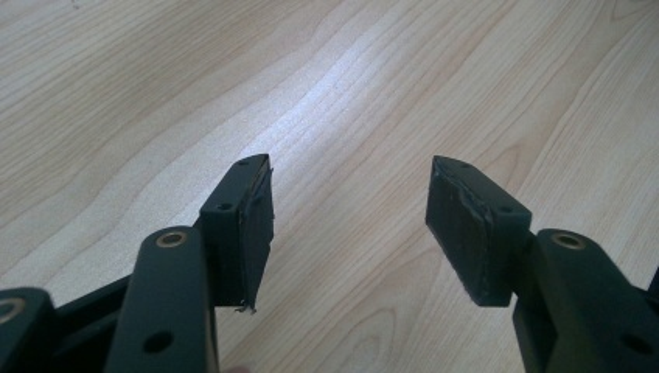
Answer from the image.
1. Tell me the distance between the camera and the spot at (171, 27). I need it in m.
0.169
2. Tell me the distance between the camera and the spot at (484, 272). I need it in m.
0.082
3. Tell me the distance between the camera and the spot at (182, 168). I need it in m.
0.151
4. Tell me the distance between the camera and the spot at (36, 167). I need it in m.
0.141
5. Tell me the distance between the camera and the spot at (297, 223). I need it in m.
0.153
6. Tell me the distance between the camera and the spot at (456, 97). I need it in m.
0.188
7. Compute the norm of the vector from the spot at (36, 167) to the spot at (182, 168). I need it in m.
0.059
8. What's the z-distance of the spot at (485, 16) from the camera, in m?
0.210
